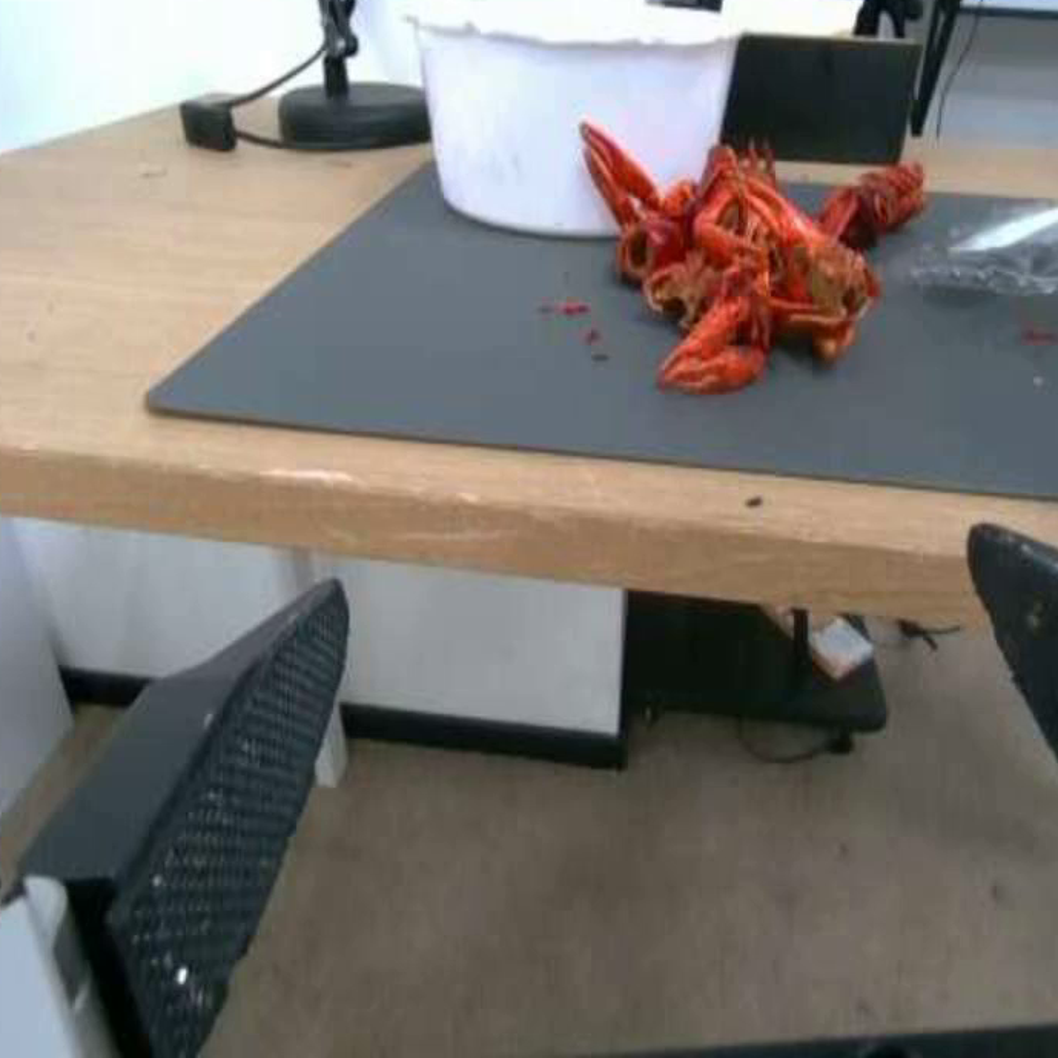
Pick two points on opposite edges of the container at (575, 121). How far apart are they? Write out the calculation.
Real size: about 17.8 cm
Endpoints: (431, 123), (720, 120)
Size in pixels = sqrt((720 - 431)^2 + (123 - 120)^2) = 289 px
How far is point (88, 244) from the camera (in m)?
0.44
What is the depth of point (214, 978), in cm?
8.2
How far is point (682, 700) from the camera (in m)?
1.23
